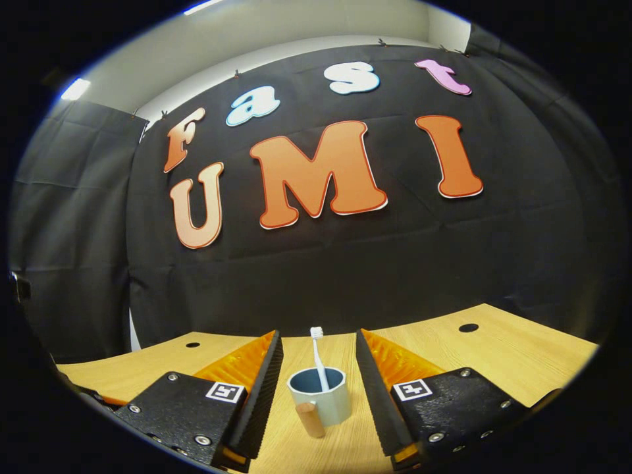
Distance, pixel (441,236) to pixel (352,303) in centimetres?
about 30.9 cm
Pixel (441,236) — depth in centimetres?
about 47.4 cm
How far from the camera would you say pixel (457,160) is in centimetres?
about 44.6 cm
